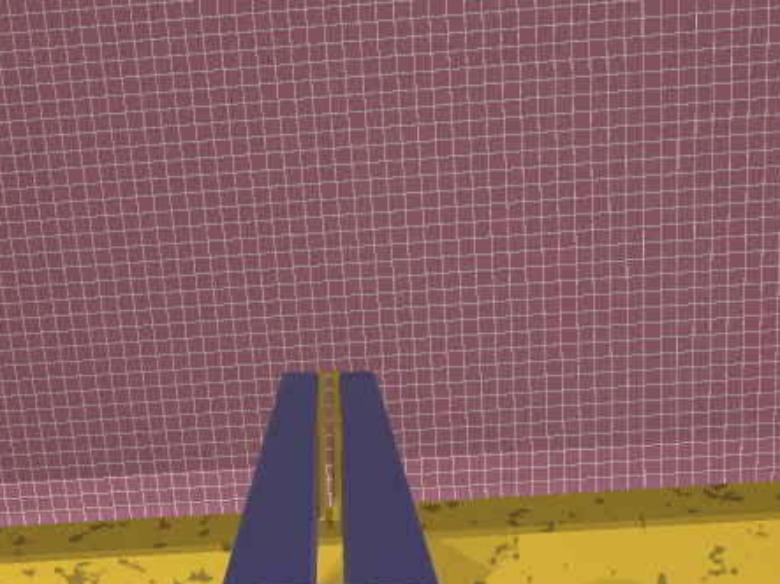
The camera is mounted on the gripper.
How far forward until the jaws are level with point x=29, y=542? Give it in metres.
0.163 m
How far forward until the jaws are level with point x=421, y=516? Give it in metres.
0.160 m
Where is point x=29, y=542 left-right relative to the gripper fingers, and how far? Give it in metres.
left 0.127 m
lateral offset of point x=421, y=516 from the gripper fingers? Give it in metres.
right 0.039 m
